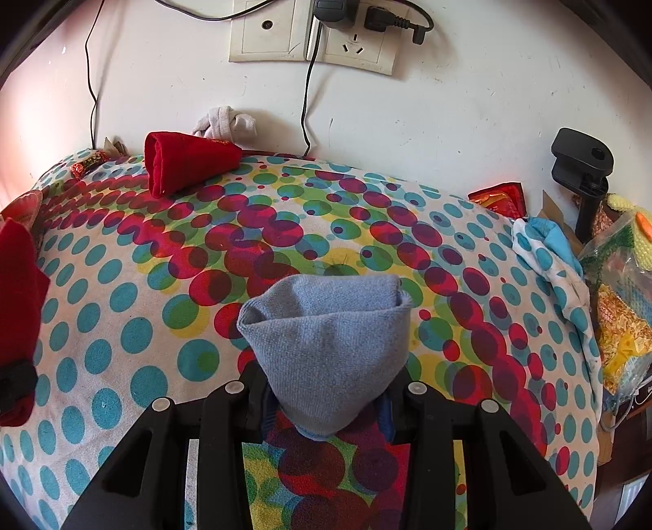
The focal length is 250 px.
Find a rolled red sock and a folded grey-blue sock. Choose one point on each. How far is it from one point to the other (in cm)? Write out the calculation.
Rolled red sock: at (183, 167), depth ≈ 18.1 cm
Folded grey-blue sock: at (326, 347), depth ≈ 6.7 cm
Difference in the image plane ≈ 17.1 cm
Depth difference = 18.1 − 6.7 = 11.4 cm
Distance = √(difference in the image plane² + depth difference²) = √(17.1² + 11.4²) = 20.6 cm
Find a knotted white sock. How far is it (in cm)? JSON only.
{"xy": [226, 122], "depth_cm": 20.8}
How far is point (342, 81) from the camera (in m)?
0.195
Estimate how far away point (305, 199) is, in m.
0.213
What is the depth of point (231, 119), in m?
0.212
